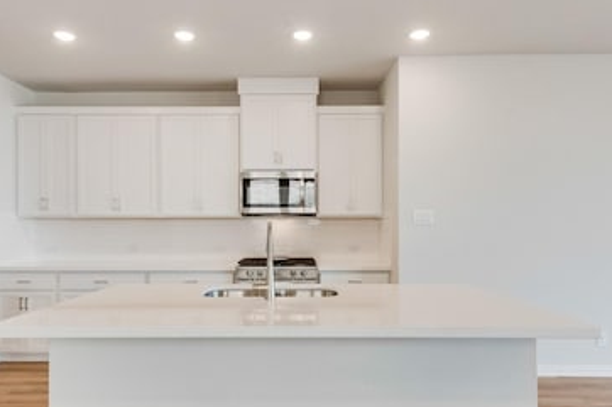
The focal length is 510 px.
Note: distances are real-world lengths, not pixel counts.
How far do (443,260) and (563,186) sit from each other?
1.13m

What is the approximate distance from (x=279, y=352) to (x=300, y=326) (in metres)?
0.37

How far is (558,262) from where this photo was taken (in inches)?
163

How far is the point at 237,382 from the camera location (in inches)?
82.3

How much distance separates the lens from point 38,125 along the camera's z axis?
4.87 metres

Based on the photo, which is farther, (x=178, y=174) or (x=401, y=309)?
(x=178, y=174)

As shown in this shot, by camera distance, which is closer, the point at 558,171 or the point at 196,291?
the point at 196,291

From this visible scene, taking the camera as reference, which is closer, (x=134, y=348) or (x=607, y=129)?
(x=134, y=348)

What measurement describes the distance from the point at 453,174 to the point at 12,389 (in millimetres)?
3770

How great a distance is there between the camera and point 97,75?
473cm

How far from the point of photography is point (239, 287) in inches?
110

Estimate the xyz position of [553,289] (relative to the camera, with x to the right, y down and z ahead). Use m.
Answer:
(1.98, 0.70, 4.14)

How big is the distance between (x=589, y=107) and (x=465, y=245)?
4.86ft

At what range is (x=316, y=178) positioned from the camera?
480cm

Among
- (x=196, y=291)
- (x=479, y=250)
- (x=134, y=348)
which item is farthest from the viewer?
(x=479, y=250)

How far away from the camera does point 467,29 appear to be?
3.63 metres

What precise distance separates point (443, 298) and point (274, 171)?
104 inches

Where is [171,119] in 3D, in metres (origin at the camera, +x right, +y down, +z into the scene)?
(-1.28, -0.80, 4.90)

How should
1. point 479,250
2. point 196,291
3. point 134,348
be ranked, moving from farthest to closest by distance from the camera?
point 479,250
point 196,291
point 134,348

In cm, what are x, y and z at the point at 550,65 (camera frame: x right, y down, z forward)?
(195, -110, 422)

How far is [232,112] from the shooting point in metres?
4.90

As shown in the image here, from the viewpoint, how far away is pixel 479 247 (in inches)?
164

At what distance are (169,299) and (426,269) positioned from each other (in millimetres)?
2412
